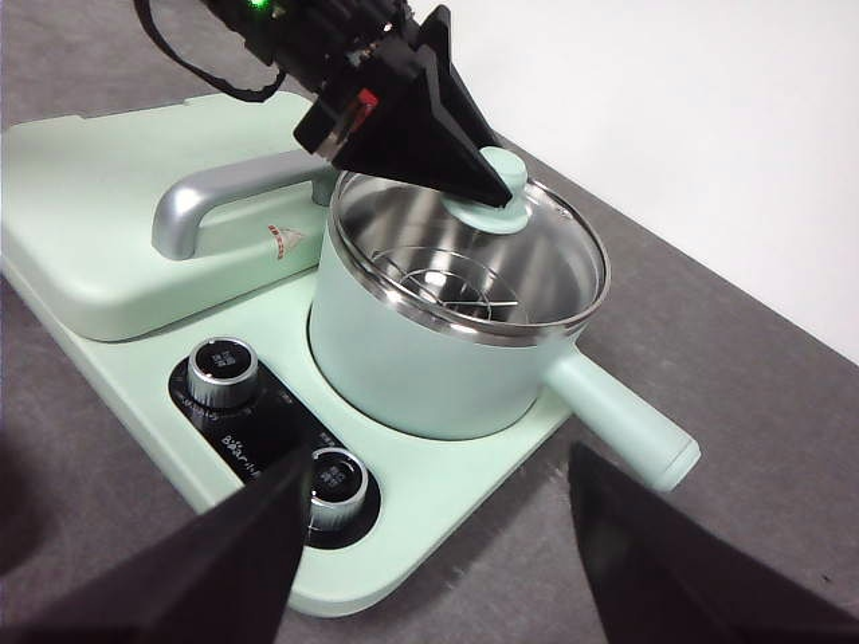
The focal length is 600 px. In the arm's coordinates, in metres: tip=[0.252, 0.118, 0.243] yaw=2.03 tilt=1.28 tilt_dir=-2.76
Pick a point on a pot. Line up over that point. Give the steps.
Pot: at (430, 364)
Going straight down, the gripper lands: below the picture
Gap right in the picture ≈ 0.020 m
Gap up in the picture ≈ 0.140 m
Picture right, in the arm's axes = (cos(yaw), sin(yaw)) = (cos(2.03), sin(2.03)) = (-0.443, 0.896)
Picture up, in the arm's axes = (-sin(yaw), cos(yaw)) = (-0.896, -0.443)
Move = gap right · picture right + gap up · picture up = 0.020 · (-0.443, 0.896) + 0.140 · (-0.896, -0.443) = (-0.134, -0.044) m
Target = tip + move = (0.252, 0.118) + (-0.134, -0.044) = (0.118, 0.074) m
Length of the move = √((-0.134)² + (-0.044)²) = 0.141 m
Lined up to begin with (within 0.02 m)? 0.141 ≥ 0.02, so no
